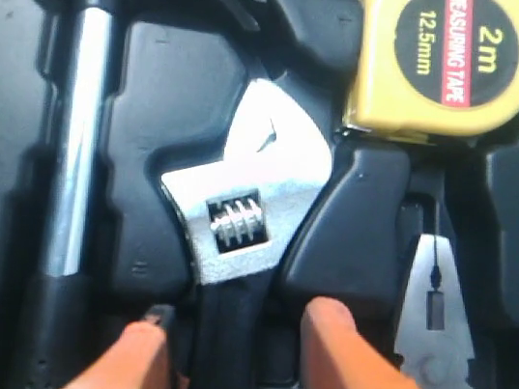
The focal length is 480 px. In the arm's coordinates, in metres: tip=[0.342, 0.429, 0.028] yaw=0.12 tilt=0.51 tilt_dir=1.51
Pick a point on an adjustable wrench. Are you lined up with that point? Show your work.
Adjustable wrench: at (250, 207)
Where the gripper would land: (235, 332)
Offset right in the image ≈ 0.003 m
Offset up in the image ≈ 0.036 m
Image right, in the arm's axes = (cos(yaw), sin(yaw)) = (cos(0.12), sin(0.12)) = (0.993, 0.120)
Image up, in the arm's axes = (-sin(yaw), cos(yaw)) = (-0.120, 0.993)
Move = offset right × image right + offset up × image up = 0.003 × (0.993, 0.120) + 0.036 × (-0.120, 0.993) = (-0.001, 0.036) m
Target = tip + move = (0.342, 0.429) + (-0.001, 0.036) = (0.341, 0.465) m
Length of the move = √((-0.001)² + 0.036²) = 0.036 m
Lined up (within 0.02 m)? 0.036 ≥ 0.02, so no
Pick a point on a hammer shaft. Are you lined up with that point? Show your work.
Hammer shaft: at (82, 145)
Where the gripper would land: (235, 332)
Offset right in the image ≈ -0.045 m
Offset up in the image ≈ 0.053 m
Image right, in the arm's axes = (cos(yaw), sin(yaw)) = (cos(0.12), sin(0.12)) = (0.993, 0.120)
Image up, in the arm's axes = (-sin(yaw), cos(yaw)) = (-0.120, 0.993)
Move = offset right × image right + offset up × image up = -0.045 × (0.993, 0.120) + 0.053 × (-0.120, 0.993) = (-0.051, 0.047) m
Target = tip + move = (0.342, 0.429) + (-0.051, 0.047) = (0.291, 0.476) m
Length of the move = √((-0.051)² + 0.047²) = 0.069 m
Lined up (within 0.02 m)? 0.069 ≥ 0.02, so no
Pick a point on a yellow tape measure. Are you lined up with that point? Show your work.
Yellow tape measure: at (448, 63)
Where the gripper would land: (235, 332)
Offset right in the image ≈ 0.064 m
Offset up in the image ≈ 0.083 m
Image right, in the arm's axes = (cos(yaw), sin(yaw)) = (cos(0.12), sin(0.12)) = (0.993, 0.120)
Image up, in the arm's axes = (-sin(yaw), cos(yaw)) = (-0.120, 0.993)
Move = offset right × image right + offset up × image up = 0.064 × (0.993, 0.120) + 0.083 × (-0.120, 0.993) = (0.054, 0.090) m
Target = tip + move = (0.342, 0.429) + (0.054, 0.090) = (0.396, 0.519) m
Length of the move = √(0.054² + 0.090²) = 0.105 m
Lined up (within 0.02 m)? 0.105 ≥ 0.02, so no
